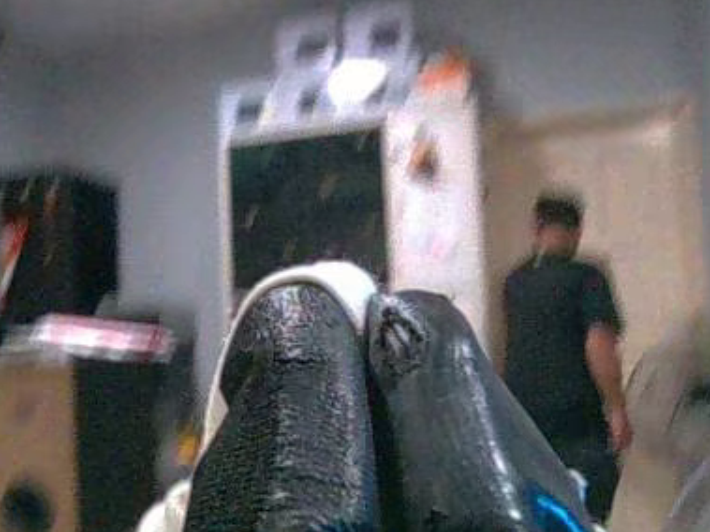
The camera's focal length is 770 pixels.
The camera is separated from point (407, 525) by 6 centimeters.
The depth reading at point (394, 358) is 8 centimeters.
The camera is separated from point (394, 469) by 7 centimeters.
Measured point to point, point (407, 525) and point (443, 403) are 1 centimeter apart.
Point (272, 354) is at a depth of 7 centimeters.
